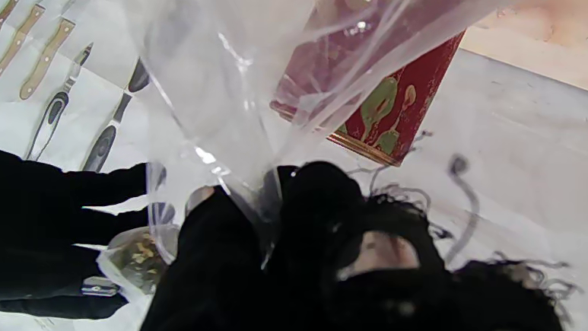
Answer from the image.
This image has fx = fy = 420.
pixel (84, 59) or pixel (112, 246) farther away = pixel (84, 59)
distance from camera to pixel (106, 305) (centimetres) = 24.5
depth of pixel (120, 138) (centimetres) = 62.5
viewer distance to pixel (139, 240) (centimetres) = 22.1
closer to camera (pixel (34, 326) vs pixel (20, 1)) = pixel (34, 326)
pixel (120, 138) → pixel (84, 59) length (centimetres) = 16.0
